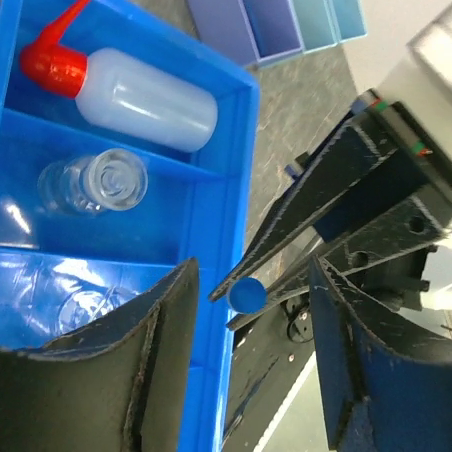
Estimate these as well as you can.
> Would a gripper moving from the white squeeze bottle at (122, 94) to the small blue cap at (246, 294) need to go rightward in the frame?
yes
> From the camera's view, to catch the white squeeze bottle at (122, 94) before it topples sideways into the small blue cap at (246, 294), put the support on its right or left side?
right
